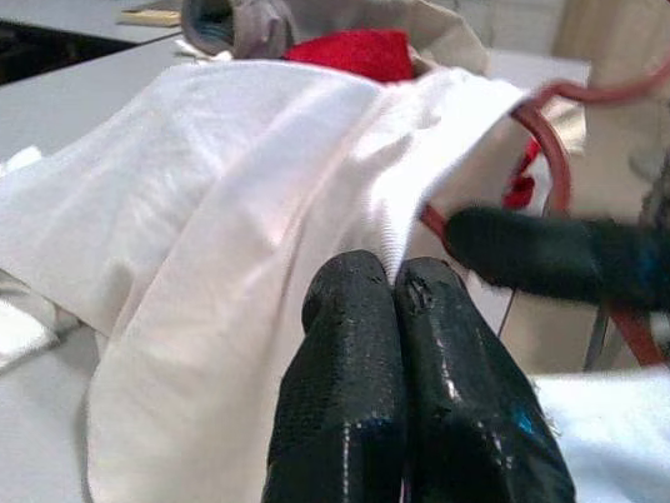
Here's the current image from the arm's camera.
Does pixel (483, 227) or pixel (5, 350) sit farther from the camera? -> pixel (5, 350)
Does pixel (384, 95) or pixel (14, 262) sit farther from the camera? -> pixel (14, 262)
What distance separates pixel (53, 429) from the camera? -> approximately 25.6 centimeters
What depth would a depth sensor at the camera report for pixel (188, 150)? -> approximately 26.4 centimeters
